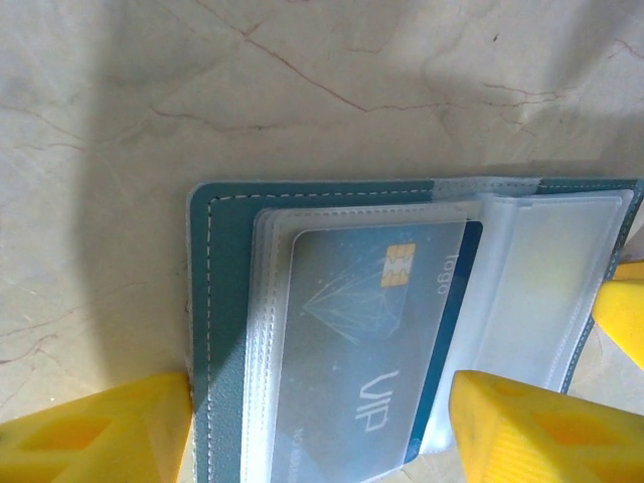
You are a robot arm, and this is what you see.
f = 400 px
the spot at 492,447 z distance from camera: 7.2 centimeters
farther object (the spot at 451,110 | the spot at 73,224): the spot at 451,110
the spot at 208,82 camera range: 7.2 centimeters
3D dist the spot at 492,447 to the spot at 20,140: 9.7 centimeters
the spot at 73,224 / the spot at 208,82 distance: 3.6 centimeters
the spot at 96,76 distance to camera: 6.4 centimeters
